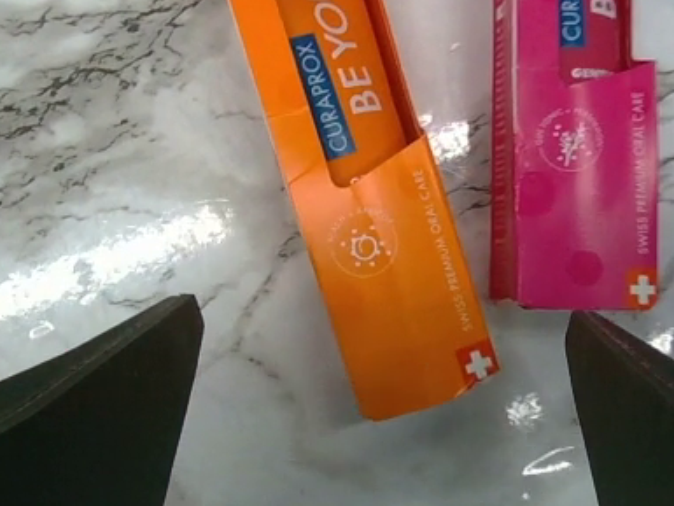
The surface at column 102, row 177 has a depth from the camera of 7.9 inches.
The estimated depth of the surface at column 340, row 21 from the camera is 6.9 inches.
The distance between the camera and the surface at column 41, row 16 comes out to 7.9 inches.
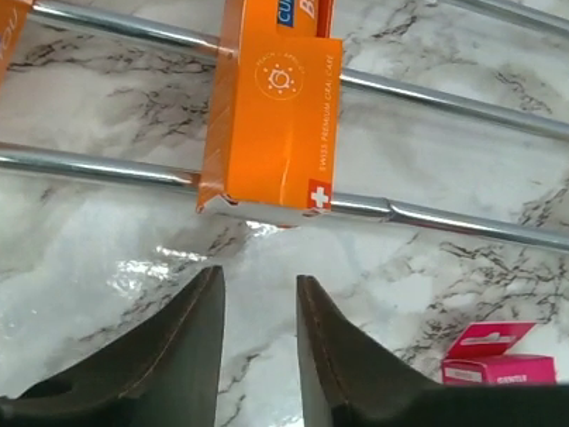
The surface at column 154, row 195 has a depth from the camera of 8.7 inches.
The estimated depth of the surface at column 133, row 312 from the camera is 8.2 inches.
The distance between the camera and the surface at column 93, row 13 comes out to 8.5 inches.
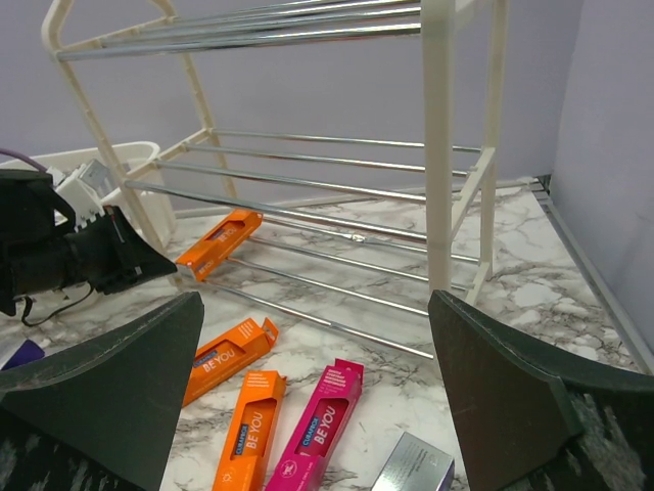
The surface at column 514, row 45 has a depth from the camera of 24.5 inches.
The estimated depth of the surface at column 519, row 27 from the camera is 23.8 inches.
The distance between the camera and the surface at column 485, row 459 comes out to 3.8 inches.
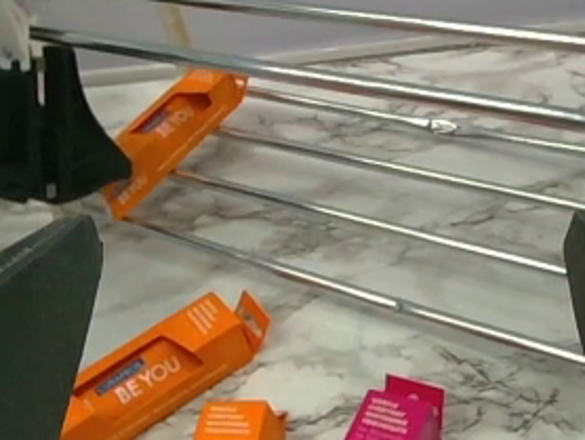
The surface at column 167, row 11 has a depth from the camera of 27.9 inches.
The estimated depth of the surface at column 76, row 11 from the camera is 33.5 inches.
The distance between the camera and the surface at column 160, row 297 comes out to 23.6 inches.
